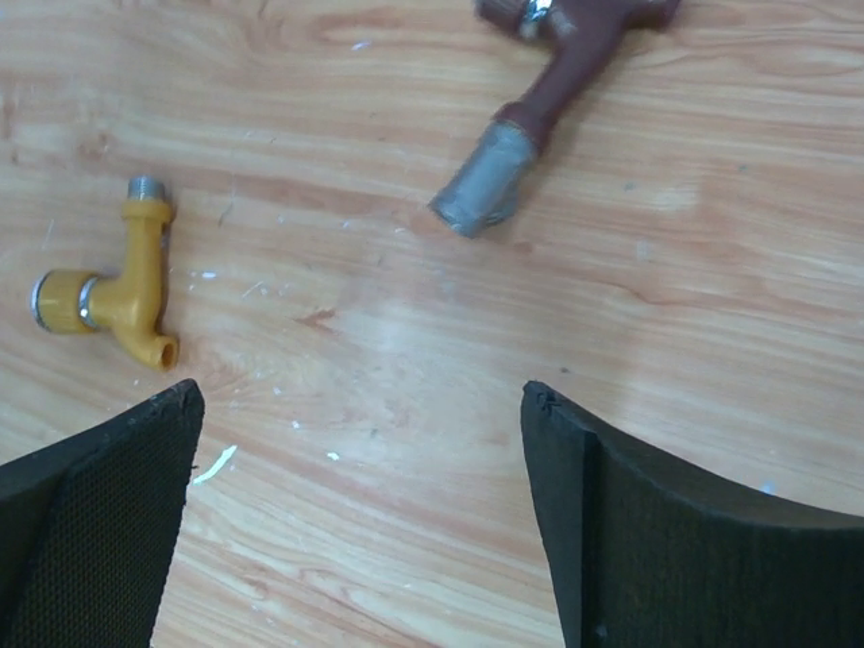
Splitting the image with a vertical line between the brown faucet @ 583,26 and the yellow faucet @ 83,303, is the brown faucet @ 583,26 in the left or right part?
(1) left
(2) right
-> (2)
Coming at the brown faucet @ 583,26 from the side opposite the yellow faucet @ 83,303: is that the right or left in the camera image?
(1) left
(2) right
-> (2)
